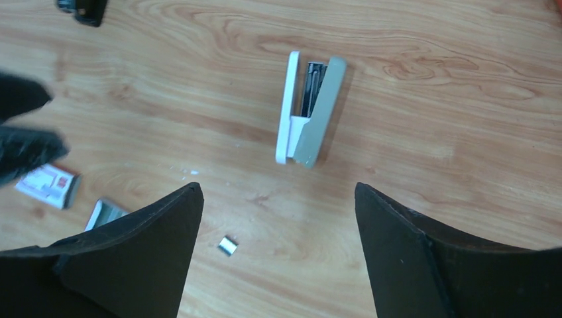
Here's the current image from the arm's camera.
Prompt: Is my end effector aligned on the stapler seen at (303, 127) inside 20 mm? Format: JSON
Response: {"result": false}

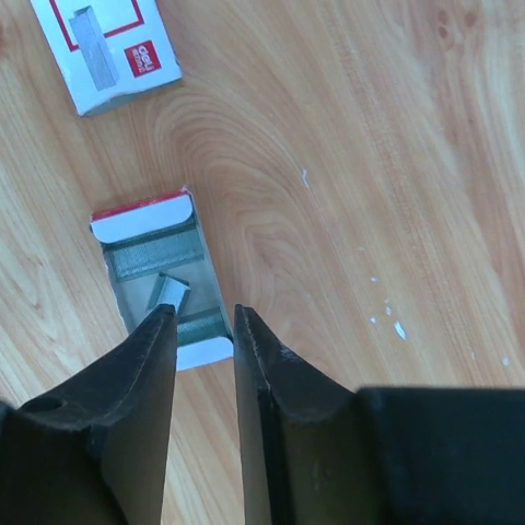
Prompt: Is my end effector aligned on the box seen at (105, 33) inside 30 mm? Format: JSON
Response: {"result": false}

